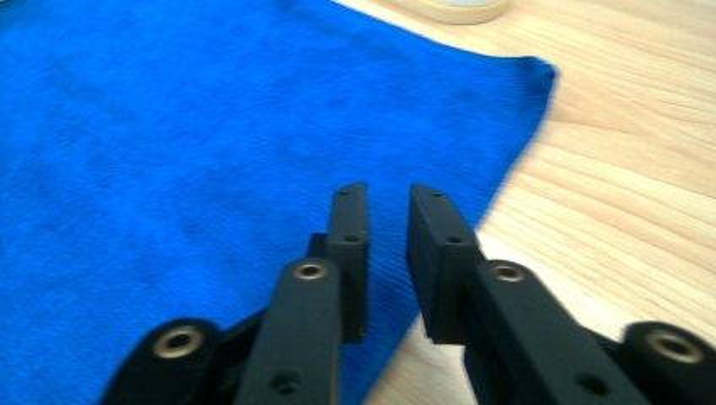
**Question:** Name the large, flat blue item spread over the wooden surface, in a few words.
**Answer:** a cloth

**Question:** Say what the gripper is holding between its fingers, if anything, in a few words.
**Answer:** nothing

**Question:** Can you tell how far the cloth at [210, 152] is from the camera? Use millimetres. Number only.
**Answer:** 159

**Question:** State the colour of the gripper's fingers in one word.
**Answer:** black

